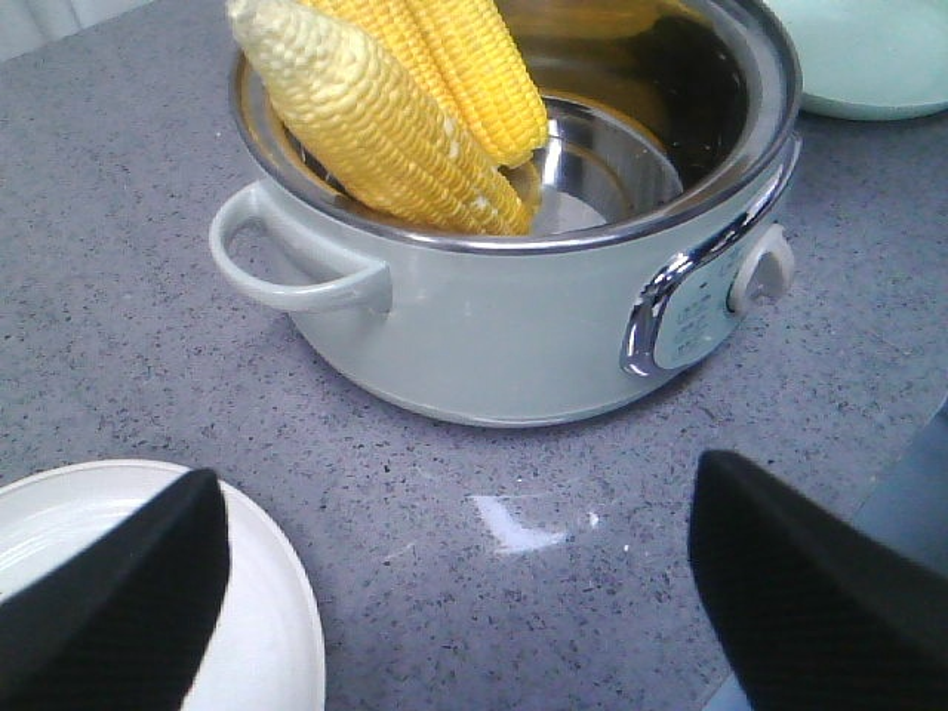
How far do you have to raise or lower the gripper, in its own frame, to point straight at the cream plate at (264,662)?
down 0.152 meters
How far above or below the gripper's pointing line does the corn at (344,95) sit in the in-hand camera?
up 0.054 meters
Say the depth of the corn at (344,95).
0.220 meters
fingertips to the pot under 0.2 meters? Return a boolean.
true
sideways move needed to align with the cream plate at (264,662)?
left 0.072 meters
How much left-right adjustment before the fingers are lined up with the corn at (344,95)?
left 0.032 meters
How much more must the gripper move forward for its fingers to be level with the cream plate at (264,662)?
0.113 meters
